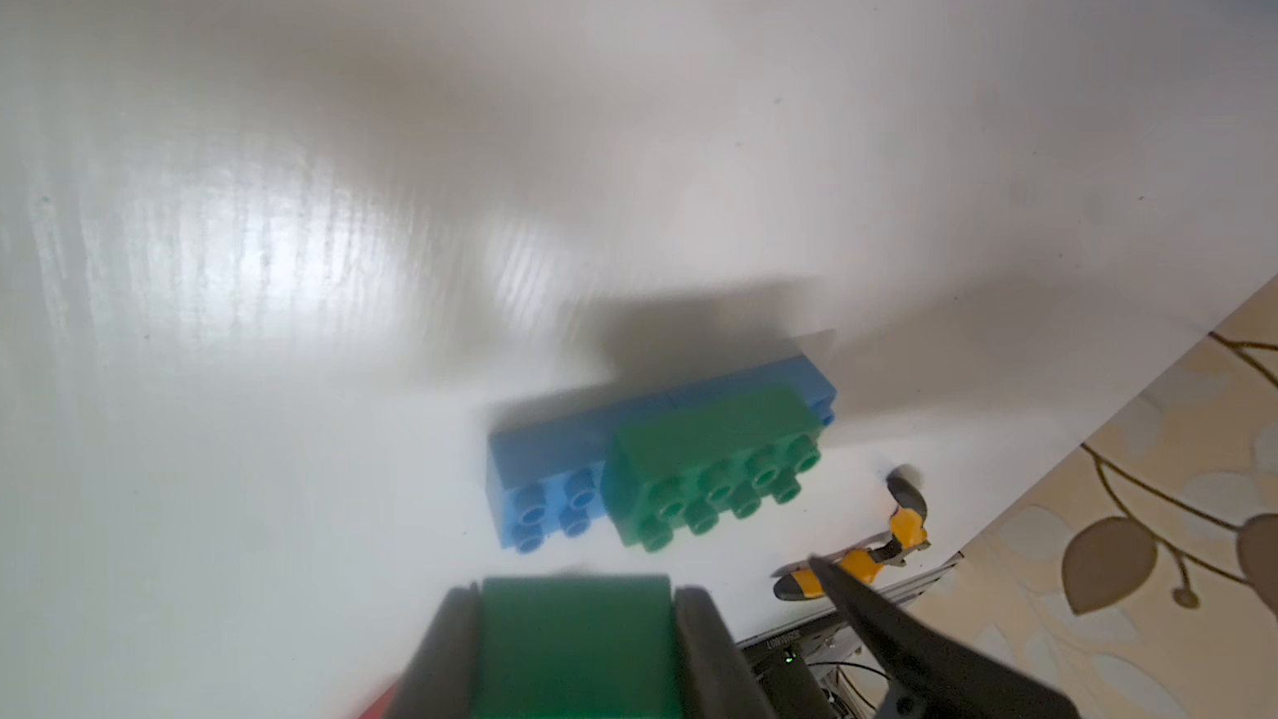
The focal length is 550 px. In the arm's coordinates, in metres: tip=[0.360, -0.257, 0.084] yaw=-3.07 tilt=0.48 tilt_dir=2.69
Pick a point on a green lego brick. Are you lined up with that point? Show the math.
Green lego brick: at (576, 656)
Where the gripper would land: (580, 616)
Gap right in the image ≈ -0.005 m
Gap up in the image ≈ 0.013 m (measured in the arm's xy plane; from this camera angle, the point appears below the landing spot)
Image right, in the arm's axes = (cos(yaw), sin(yaw)) = (cos(-3.07), sin(-3.07)) = (-0.997, -0.072)
Image up, in the arm's axes = (-sin(yaw), cos(yaw)) = (0.072, -0.997)
Move = gap right × image right + gap up × image up = -0.005 × (-0.997, -0.072) + 0.013 × (0.072, -0.997) = (0.006, -0.013) m
Goal = tip + move = (0.360, -0.257) + (0.006, -0.013) = (0.366, -0.270) m
Length of the move = √(0.006² + (-0.013)²) = 0.014 m
Lined up (within 0.02 m)? 0.014 < 0.02, so yes
